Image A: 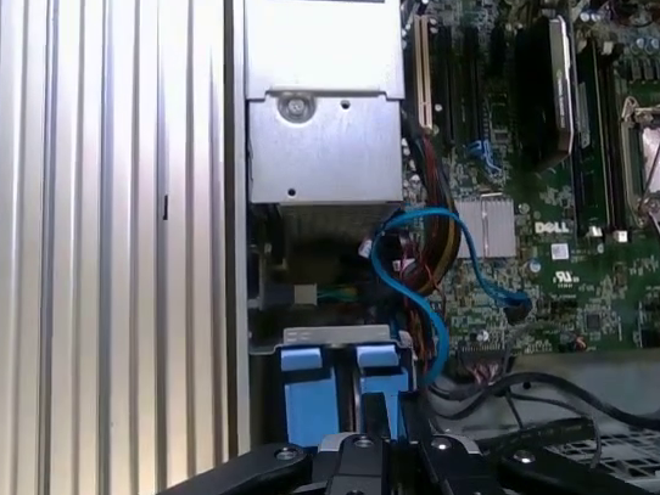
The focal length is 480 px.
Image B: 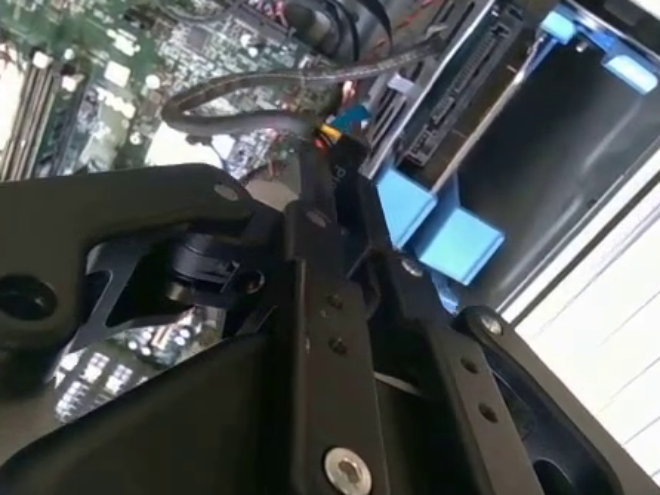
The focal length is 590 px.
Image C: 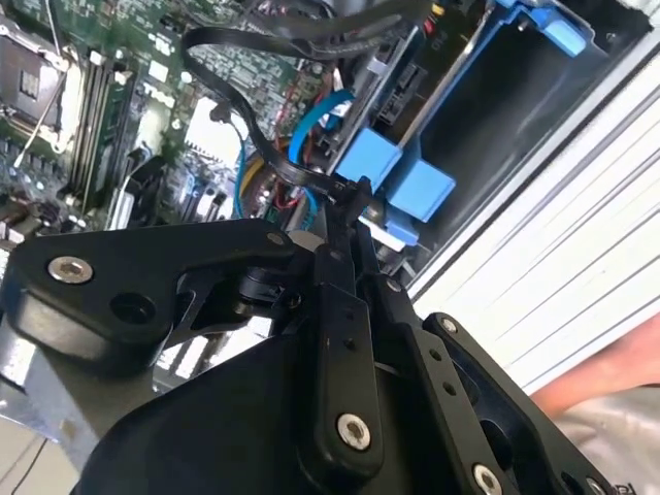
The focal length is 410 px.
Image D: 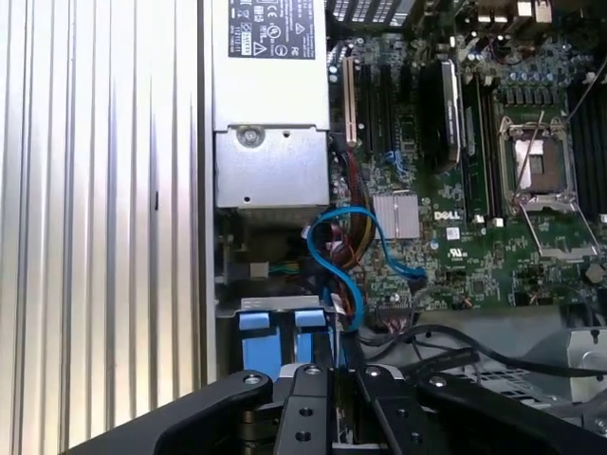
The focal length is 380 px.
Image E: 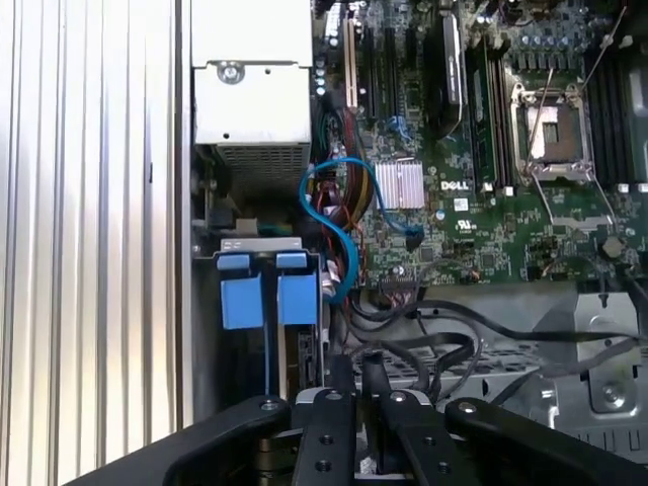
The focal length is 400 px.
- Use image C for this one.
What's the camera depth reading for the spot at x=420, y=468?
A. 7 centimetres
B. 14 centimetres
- A. 7 centimetres
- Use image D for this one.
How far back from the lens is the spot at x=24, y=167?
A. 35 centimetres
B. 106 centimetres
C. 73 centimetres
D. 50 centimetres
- A. 35 centimetres
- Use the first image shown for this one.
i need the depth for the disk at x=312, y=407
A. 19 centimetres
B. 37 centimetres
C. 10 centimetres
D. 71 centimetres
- A. 19 centimetres
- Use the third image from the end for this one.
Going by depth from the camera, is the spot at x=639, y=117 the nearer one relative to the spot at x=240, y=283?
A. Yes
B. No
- B. No
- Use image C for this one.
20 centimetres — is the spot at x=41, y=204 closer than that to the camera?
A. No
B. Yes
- A. No
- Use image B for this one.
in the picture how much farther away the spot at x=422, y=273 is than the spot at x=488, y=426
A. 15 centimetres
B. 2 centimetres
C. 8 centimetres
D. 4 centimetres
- D. 4 centimetres
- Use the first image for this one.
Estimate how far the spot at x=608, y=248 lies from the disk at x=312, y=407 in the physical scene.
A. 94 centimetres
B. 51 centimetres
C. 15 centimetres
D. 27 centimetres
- D. 27 centimetres
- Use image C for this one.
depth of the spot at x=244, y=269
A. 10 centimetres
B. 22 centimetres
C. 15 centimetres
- A. 10 centimetres
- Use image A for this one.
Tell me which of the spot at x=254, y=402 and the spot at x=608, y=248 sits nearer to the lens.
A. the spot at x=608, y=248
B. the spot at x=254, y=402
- B. the spot at x=254, y=402
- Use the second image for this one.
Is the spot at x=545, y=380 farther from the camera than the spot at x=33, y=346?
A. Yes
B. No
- A. Yes
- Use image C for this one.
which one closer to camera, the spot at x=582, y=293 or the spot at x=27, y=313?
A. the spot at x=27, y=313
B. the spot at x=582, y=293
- A. the spot at x=27, y=313
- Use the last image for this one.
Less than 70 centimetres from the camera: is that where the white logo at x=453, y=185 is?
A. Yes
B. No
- A. Yes
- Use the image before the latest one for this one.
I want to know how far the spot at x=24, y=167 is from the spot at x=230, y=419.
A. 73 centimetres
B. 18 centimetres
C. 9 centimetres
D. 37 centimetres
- D. 37 centimetres
